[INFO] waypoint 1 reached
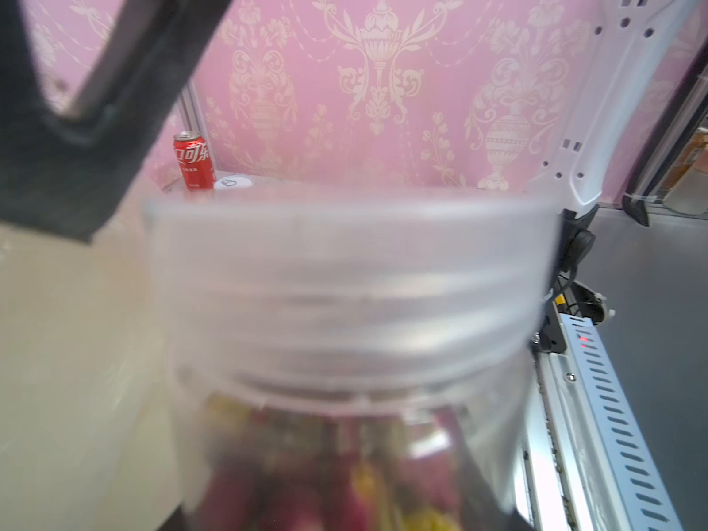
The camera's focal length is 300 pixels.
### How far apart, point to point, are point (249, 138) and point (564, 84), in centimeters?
Somewhere around 70 centimetres.

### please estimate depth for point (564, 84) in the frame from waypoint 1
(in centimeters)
Point (564, 84) in the frame from waypoint 1 sits about 56 centimetres away.

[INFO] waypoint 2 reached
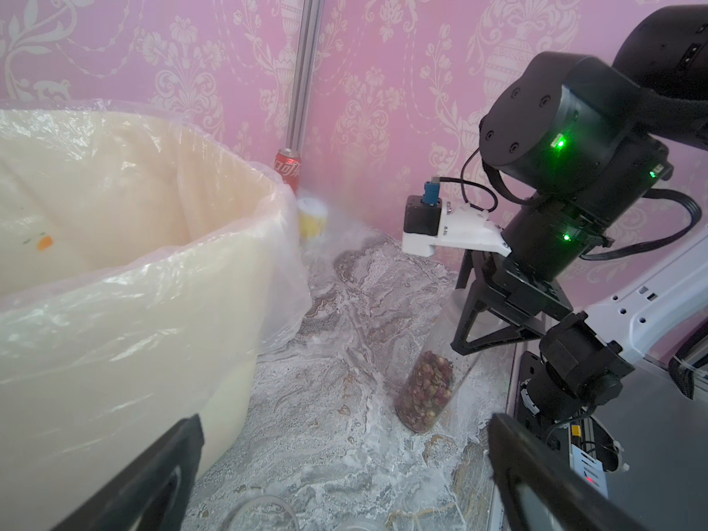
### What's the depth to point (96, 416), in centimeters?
Close to 11 centimetres.

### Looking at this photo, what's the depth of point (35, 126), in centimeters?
I'd estimate 21 centimetres.

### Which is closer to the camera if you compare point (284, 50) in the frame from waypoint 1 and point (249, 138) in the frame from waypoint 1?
Point (284, 50) in the frame from waypoint 1 is nearer.

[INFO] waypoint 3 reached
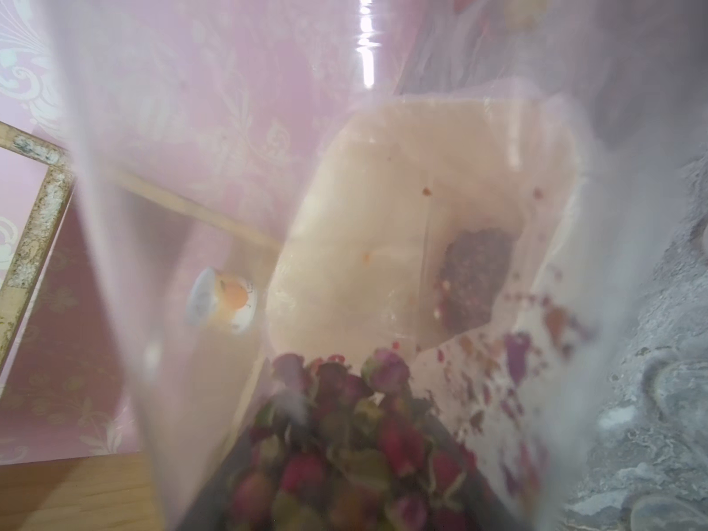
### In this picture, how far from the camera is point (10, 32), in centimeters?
That's 31 centimetres.

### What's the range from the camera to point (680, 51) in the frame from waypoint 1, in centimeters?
The camera is 52 centimetres from point (680, 51) in the frame from waypoint 1.

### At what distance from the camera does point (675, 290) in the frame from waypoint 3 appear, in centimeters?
Estimated at 29 centimetres.

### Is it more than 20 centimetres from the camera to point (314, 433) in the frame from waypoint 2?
yes

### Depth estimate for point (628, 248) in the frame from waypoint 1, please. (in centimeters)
Looks like 55 centimetres.

